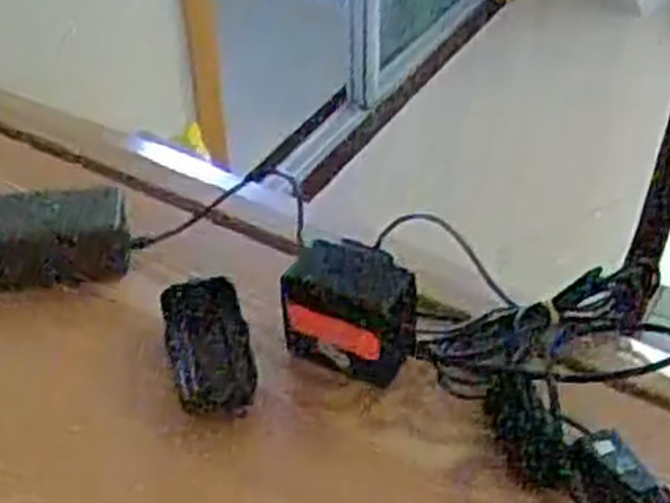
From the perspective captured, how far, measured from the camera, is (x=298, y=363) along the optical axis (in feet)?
2.202

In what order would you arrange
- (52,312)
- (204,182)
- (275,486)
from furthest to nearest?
(204,182)
(52,312)
(275,486)

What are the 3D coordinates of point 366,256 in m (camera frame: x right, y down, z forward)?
(0.021, 0.003, 0.663)

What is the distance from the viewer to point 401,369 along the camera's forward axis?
25.85 inches

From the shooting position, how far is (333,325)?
2.149 feet

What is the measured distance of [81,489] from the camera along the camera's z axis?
0.611 m

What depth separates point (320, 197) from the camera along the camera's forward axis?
2.770 feet

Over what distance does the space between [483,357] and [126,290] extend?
27.7 centimetres

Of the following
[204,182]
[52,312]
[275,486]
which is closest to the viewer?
[275,486]

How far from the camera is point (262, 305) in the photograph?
77.1 centimetres

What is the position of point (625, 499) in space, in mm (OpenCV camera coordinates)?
(171, 146, 583)

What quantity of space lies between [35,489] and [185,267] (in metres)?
0.217

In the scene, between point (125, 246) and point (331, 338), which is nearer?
point (331, 338)

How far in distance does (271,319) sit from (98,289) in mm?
132

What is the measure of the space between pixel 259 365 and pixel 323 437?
2.72 inches

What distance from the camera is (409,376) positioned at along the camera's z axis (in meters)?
0.653

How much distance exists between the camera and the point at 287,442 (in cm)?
64.1

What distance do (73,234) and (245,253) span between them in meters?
0.128

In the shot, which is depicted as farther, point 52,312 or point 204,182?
point 204,182

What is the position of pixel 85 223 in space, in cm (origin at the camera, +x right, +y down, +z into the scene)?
(-18.6, -2.1, 76.1)

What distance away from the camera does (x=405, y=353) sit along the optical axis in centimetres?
65.7

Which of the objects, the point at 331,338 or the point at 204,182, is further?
the point at 204,182

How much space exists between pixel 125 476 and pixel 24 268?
21.2cm
